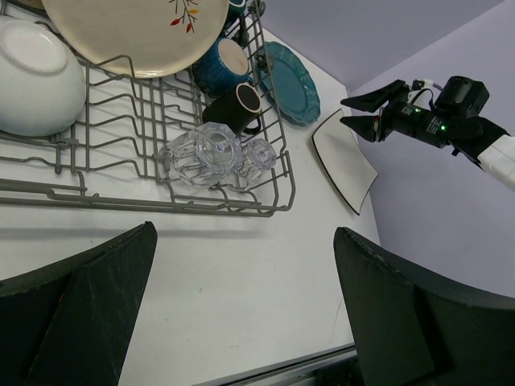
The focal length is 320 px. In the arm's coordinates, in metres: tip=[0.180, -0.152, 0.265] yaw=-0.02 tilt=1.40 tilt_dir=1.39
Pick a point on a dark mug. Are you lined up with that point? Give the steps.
Dark mug: at (234, 108)
Going straight down, the gripper lands at: (73, 290)
Error right in the picture: about 0.128 m
Error up in the picture: about 0.264 m
Picture right, in the arm's axes = (cos(yaw), sin(yaw)) = (cos(-0.02), sin(-0.02)) = (1.000, -0.020)
Picture up, in the arm's axes = (-sin(yaw), cos(yaw)) = (0.020, 1.000)
Move = error right * picture right + error up * picture up = 0.128 * (1.000, -0.020) + 0.264 * (0.020, 1.000) = (0.133, 0.261) m
New position = tip + move = (0.180, -0.152) + (0.133, 0.261) = (0.313, 0.109) m
Distance to move = sqrt(0.133^2 + 0.261^2) = 0.293 m
Lined up (within 0.02 m)? 0.293 >= 0.02, so no
